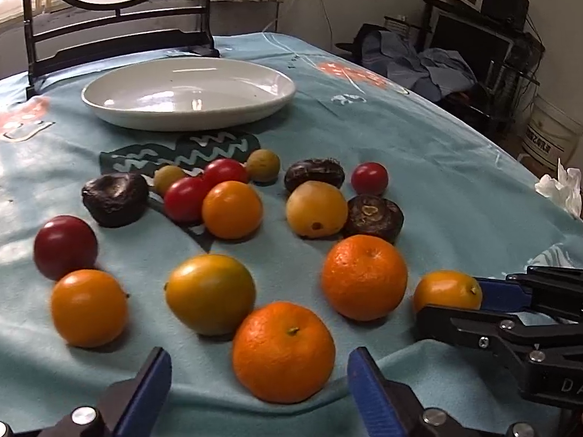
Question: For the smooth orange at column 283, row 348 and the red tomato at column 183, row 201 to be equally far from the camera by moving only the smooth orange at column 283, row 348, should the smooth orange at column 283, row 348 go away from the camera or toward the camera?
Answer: Away from the camera

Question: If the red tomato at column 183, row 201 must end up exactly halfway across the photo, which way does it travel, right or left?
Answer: Right

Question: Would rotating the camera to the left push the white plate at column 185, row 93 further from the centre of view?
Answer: No

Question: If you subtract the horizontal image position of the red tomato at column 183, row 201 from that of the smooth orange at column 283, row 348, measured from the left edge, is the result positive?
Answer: Yes

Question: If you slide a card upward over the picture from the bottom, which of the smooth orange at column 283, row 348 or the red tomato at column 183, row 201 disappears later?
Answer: The red tomato

